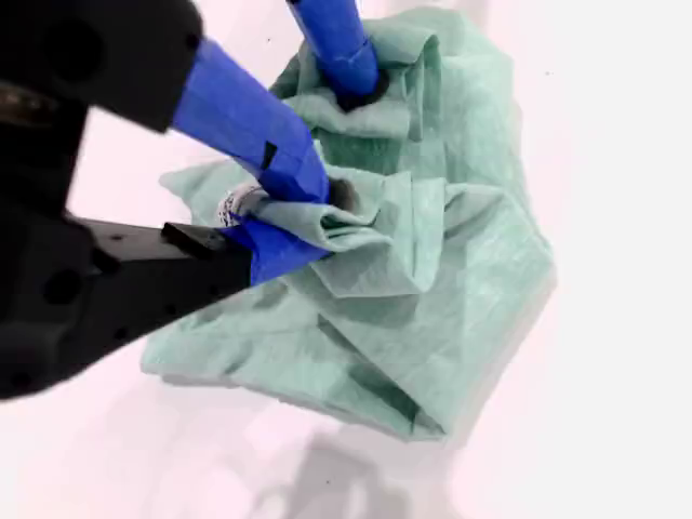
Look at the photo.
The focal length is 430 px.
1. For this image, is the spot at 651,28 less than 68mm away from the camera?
No
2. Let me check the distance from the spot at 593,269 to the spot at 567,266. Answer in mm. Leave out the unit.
6
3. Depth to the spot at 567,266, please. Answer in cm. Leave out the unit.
11.2
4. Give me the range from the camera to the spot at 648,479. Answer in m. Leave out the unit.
0.096
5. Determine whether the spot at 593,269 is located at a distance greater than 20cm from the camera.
No
